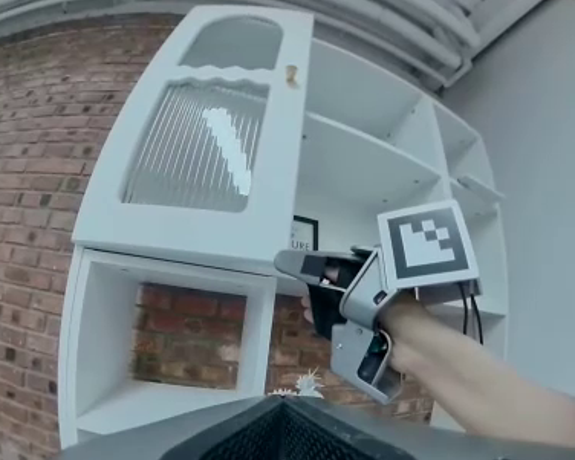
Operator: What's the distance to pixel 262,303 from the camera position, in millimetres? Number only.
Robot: 312
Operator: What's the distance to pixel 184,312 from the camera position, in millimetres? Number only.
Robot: 525
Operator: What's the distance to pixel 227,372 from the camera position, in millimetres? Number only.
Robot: 503
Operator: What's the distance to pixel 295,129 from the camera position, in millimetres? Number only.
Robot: 395
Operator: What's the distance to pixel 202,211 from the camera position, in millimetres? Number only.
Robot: 308
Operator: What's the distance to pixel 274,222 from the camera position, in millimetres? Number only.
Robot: 327
